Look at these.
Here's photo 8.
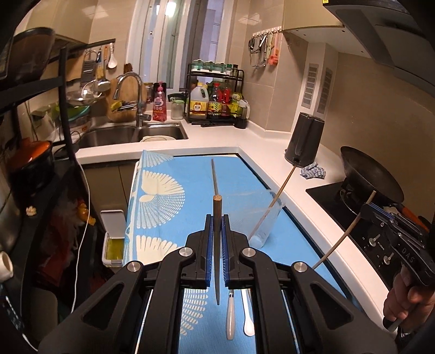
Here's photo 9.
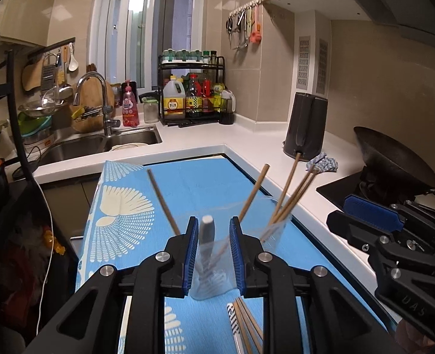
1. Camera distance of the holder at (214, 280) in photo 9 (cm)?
Around 24.1 centimetres.
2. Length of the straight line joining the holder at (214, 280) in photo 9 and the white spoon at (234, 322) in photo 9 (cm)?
Around 8.1 centimetres.
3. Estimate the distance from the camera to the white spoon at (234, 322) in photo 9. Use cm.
Around 21.7 centimetres.
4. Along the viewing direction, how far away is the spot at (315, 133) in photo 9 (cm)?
Around 56.8 centimetres.
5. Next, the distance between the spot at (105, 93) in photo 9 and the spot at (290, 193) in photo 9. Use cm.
Around 98.2 centimetres.
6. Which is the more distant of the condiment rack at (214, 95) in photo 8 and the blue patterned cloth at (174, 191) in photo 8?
The condiment rack.
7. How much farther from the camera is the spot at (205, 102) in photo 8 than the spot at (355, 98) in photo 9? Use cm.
38.5 centimetres.
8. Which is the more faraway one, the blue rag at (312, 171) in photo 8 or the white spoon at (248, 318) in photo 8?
The blue rag.
